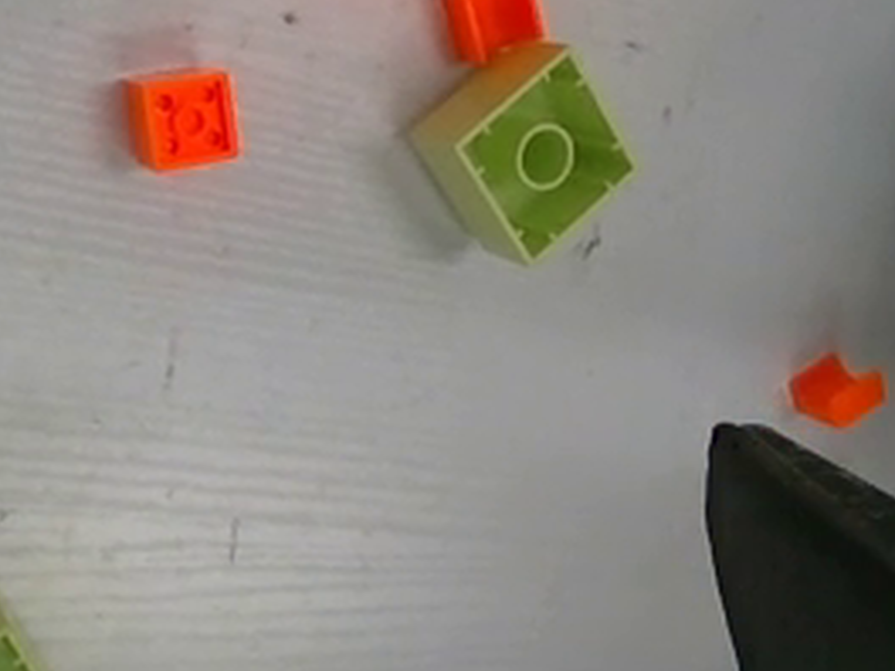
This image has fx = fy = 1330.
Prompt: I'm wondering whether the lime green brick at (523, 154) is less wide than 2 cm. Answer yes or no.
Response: no

